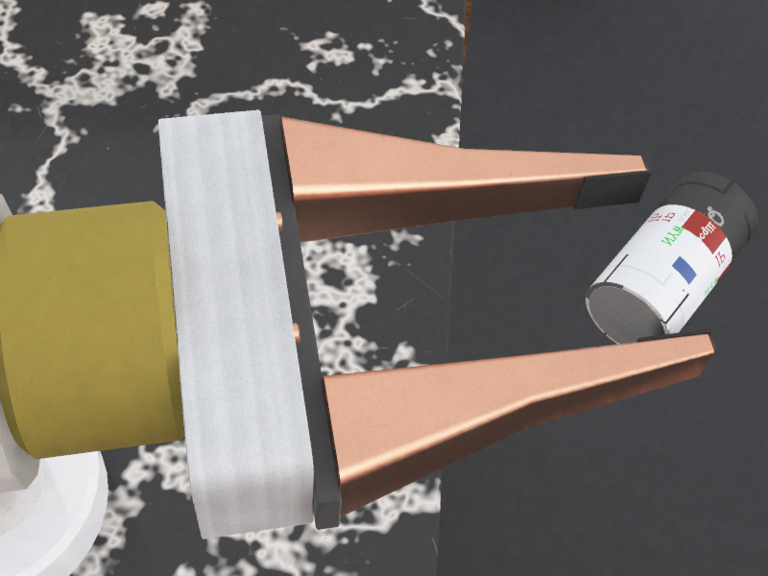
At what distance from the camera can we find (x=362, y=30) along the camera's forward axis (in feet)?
2.735

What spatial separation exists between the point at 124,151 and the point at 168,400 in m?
0.528

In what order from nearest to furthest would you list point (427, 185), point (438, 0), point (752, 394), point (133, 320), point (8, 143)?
point (133, 320), point (427, 185), point (8, 143), point (438, 0), point (752, 394)

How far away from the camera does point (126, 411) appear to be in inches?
10.29

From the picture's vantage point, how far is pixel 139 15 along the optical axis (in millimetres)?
836

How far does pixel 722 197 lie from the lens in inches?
11.94

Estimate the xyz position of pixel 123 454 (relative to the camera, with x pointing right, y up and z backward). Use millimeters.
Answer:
(-150, -96, -628)

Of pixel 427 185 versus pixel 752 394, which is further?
pixel 752 394

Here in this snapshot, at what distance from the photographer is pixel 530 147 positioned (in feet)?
6.581

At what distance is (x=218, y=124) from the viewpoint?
0.297 m

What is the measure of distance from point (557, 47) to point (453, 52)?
1397mm

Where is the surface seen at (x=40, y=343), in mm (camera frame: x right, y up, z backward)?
(-79, -13, -252)

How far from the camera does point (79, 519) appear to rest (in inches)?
22.46

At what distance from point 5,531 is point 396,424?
37.2 centimetres

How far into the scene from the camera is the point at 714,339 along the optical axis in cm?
177.9

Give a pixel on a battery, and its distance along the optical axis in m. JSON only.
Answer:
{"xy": [673, 259], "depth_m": 0.291}

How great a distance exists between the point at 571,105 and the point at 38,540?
5.472 feet

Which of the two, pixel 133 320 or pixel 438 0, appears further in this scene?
pixel 438 0
